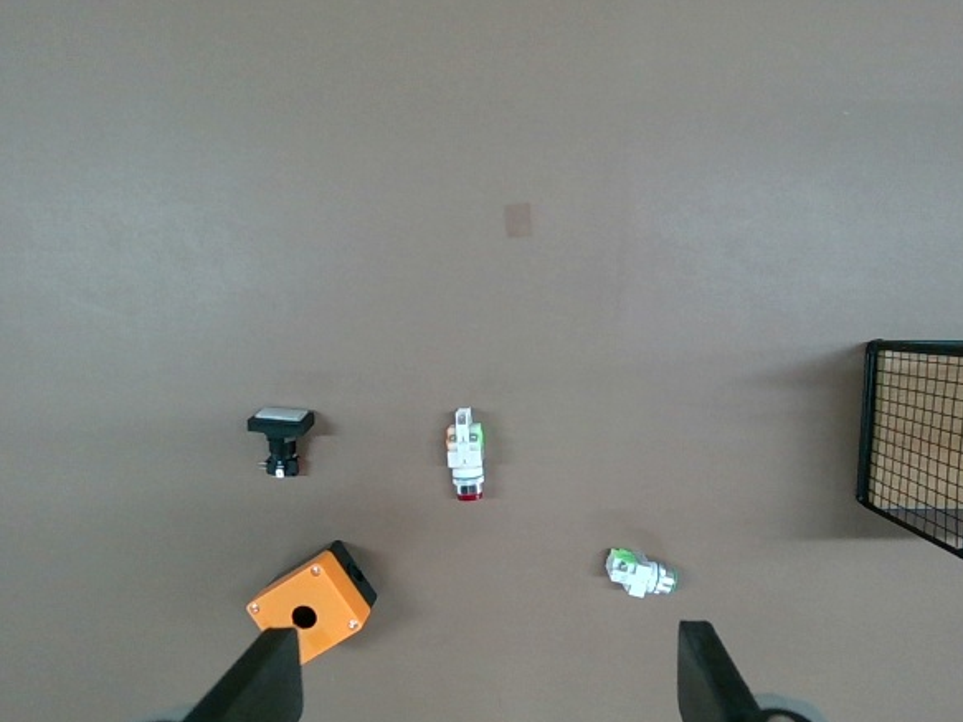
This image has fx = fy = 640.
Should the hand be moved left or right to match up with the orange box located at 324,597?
left
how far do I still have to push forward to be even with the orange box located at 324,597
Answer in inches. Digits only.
14.8
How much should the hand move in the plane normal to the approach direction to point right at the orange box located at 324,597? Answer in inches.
left 6.7, down 5.7
